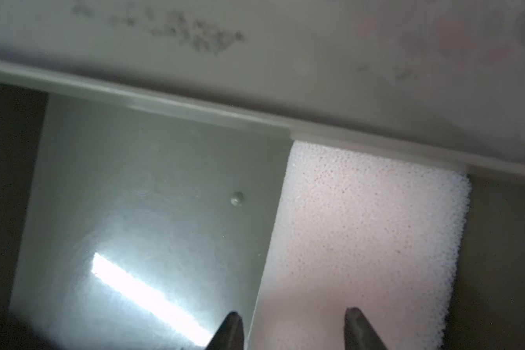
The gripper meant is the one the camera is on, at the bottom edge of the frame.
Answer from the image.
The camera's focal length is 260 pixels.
### find the forward offset of the pulled-out drawer at (138, 209) from the fingertips along the gripper's axis
In cm, please. Format: JSON
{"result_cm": 4.1}

### find the forward offset of the white sponge at (364, 241) from the fingertips along the gripper's axis
In cm, please. Format: JSON
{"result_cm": 3.0}

### Vertically, in the tool's frame, how far is it from the tool tip's line to the pulled-out drawer at (138, 209)? In cm, please. Format: JSON Use signs: + is down.
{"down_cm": -2.0}

